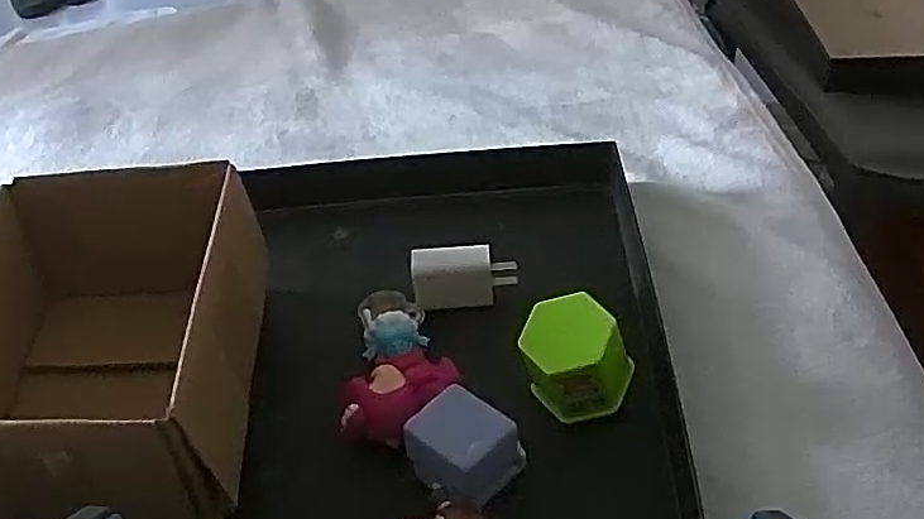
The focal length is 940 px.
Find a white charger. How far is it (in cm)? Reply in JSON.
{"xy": [456, 279], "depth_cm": 53.0}
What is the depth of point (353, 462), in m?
0.474
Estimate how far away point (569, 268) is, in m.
0.567
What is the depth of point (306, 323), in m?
0.553
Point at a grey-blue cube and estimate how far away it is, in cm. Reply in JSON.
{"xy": [465, 446], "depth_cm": 42.5}
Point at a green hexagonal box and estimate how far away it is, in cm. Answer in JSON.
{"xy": [577, 357], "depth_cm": 44.7}
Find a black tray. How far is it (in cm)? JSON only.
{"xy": [649, 345], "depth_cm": 50.9}
